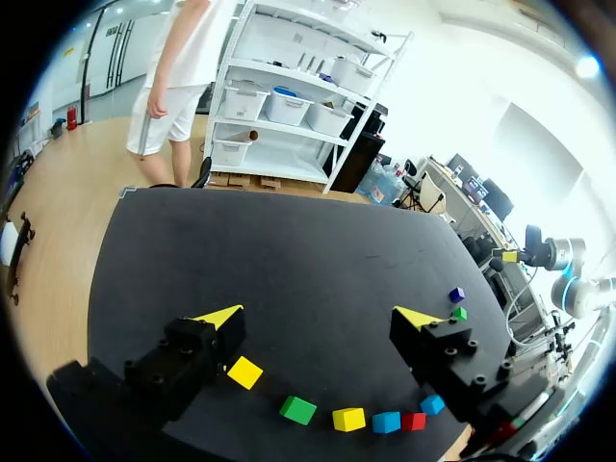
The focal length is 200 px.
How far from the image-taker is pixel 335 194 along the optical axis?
6.627 feet

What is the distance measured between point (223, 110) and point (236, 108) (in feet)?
0.291

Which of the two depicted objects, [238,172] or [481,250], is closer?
[238,172]

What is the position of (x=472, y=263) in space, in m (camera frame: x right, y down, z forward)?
(0.672, 0.121, 0.688)

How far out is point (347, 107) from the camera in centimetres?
166.5

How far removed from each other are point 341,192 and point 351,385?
6.529 feet

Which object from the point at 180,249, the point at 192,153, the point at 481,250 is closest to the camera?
the point at 180,249

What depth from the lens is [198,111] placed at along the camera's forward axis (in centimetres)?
232.1

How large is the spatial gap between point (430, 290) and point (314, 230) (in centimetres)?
33.3

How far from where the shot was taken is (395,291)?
0.399 meters

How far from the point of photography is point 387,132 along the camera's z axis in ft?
6.862

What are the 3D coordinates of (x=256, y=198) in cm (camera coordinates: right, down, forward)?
(-13.2, -8.0, 42.0)

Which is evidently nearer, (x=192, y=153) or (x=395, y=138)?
(x=192, y=153)

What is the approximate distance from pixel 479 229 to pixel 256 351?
3176mm

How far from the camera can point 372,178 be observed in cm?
216.0

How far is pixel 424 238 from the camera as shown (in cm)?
62.1

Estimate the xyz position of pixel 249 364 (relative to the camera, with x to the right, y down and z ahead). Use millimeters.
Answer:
(-78, 148, 190)

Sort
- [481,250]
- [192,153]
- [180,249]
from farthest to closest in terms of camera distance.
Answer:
[481,250]
[192,153]
[180,249]

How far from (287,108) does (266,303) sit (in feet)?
4.422

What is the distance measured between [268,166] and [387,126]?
1477mm

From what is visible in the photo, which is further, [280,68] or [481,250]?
[481,250]

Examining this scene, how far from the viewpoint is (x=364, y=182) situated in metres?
2.187

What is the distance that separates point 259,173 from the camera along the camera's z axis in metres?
1.556
